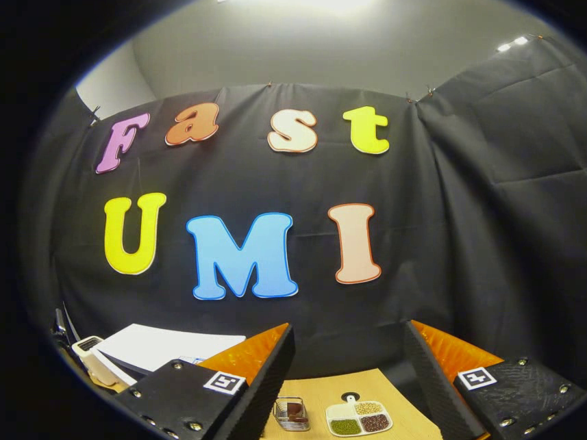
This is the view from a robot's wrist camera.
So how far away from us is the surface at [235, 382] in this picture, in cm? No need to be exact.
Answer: 7 centimetres from the camera.
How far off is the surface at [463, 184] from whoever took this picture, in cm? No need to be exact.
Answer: Depth: 61 centimetres.
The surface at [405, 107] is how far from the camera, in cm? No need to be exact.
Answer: It's roughly 86 centimetres from the lens.
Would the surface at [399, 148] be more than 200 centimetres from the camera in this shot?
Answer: nope
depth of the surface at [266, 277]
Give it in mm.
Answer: Close to 687 millimetres.
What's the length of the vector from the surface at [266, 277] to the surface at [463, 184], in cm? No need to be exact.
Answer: approx 79 centimetres
